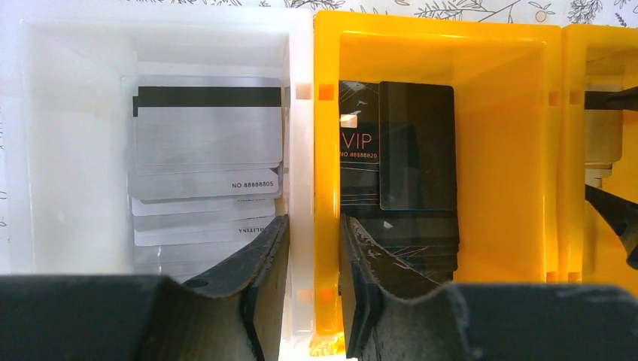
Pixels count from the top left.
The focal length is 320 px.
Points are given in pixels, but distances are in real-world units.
Query: Determine the distance from the spot at pixel (336, 80) to the spot at pixel (256, 54).
Result: 5.3 centimeters.
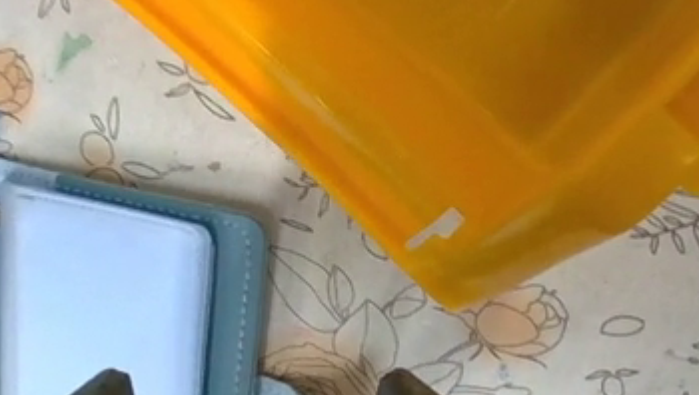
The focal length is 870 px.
Query: Determine the distance from the spot at pixel (506, 16) to the spot at pixel (122, 318).
Result: 11.2 centimeters.
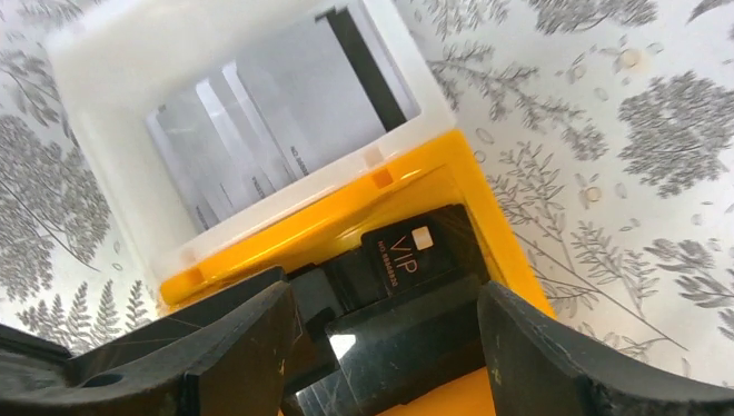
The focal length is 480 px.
Query: Determine the distance from the spot at pixel (110, 166) to the spot at pixel (338, 299).
Result: 14.8 centimeters.
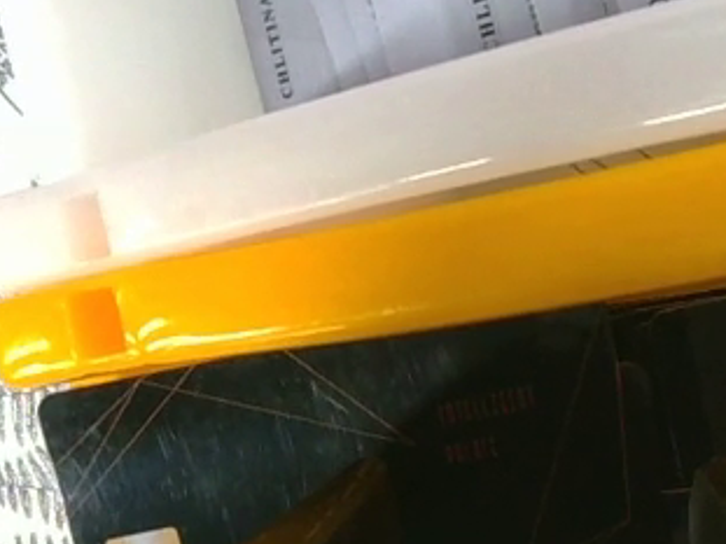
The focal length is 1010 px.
Query: Determine the distance from the spot at pixel (220, 395) to the spot at pixel (313, 407).
Result: 1.3 centimeters.
